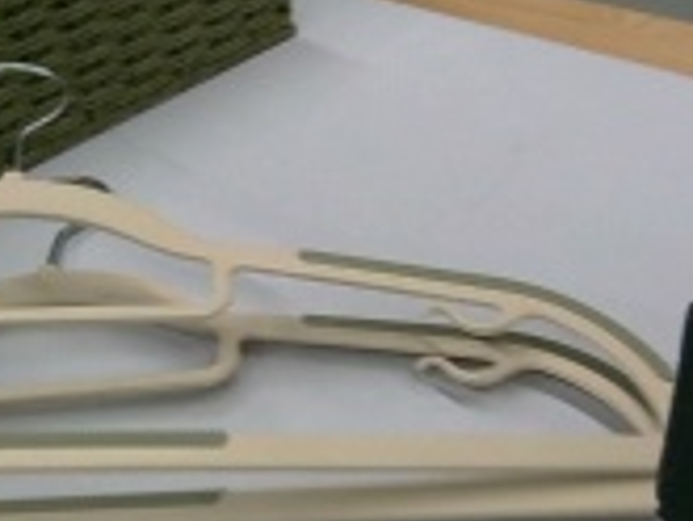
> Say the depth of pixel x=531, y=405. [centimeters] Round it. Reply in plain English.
Around 29cm.
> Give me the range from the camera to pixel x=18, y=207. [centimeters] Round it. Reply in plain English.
The camera is 31cm from pixel x=18, y=207.
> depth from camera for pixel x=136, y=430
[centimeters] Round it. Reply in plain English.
28cm from the camera.
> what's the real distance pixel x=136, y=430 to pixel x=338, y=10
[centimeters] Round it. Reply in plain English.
About 35cm apart.
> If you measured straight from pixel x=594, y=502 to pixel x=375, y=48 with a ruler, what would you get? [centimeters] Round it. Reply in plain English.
Best guess: 31cm.
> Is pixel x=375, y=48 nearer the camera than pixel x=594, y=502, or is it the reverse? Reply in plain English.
Pixel x=594, y=502 is closer to the camera.
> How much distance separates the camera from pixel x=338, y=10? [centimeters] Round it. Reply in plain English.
Its depth is about 56cm.
